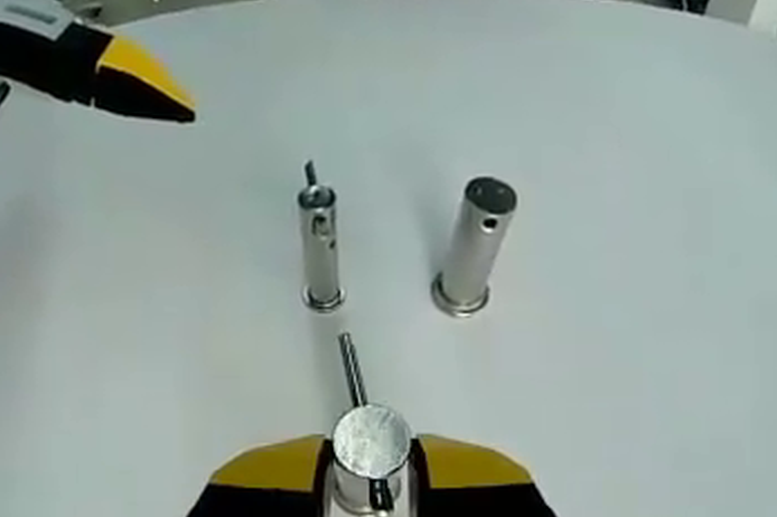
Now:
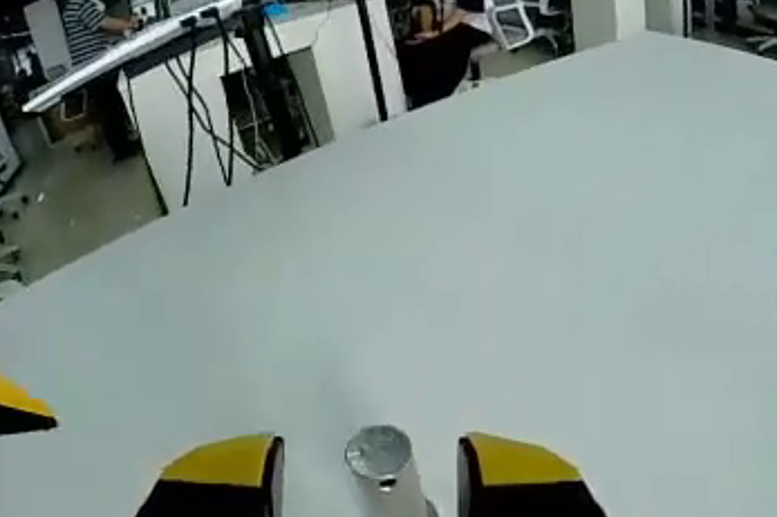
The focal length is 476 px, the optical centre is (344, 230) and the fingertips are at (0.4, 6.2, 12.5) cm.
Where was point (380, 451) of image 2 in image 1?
[492, 195]
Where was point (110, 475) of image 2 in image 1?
[184, 206]
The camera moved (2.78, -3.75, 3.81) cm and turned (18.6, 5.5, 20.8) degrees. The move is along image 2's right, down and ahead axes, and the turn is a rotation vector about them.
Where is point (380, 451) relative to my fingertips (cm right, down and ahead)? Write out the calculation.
Same point in image 1: (492, 195)
Lens distortion: too large to triangulate
Estimated depth: about 12.6 cm
Right of the camera: about 1.0 cm
Down from the camera: about 6.3 cm
Offset = (right, down, depth) - fingertips = (1.0, 6.3, 12.6) - (0.4, 6.2, 12.5) = (0.6, 0.1, 0.1) cm
Between the fingers? yes
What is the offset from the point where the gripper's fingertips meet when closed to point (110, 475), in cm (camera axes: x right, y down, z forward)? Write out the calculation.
Same point in image 1: (184, 206)
Lens distortion: too large to triangulate
Estimated depth: about 20.2 cm
Right of the camera: about -12.2 cm
Down from the camera: about 12.8 cm
Offset = (right, down, depth) - fingertips = (-12.2, 12.8, 20.2) - (0.4, 6.2, 12.5) = (-12.6, 6.6, 7.7) cm
Between the fingers? no
